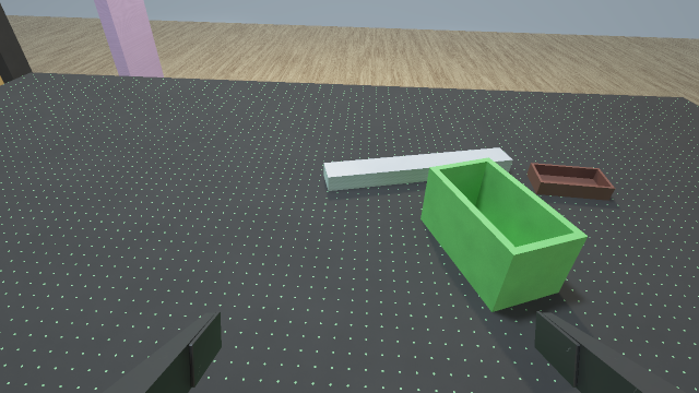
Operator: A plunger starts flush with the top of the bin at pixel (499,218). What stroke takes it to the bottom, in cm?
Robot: roughly 4.8 centimeters
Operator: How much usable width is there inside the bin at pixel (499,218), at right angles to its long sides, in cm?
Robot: roughly 4.5 centimeters
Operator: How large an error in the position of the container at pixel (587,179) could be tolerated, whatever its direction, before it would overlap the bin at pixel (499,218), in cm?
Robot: roughly 7.0 centimeters
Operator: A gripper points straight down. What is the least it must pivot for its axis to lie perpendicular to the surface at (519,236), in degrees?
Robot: roughly 90 degrees
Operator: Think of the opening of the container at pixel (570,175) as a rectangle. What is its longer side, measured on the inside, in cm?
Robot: roughly 6.2 centimeters
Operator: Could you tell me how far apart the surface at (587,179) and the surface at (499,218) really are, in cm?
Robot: roughly 14.8 centimeters
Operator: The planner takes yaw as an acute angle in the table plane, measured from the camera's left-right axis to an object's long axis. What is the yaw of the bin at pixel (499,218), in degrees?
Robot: roughly 71 degrees
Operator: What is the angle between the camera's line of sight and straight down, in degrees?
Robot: roughly 54 degrees
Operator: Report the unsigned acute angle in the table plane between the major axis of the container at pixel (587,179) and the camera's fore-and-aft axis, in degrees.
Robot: roughly 84 degrees
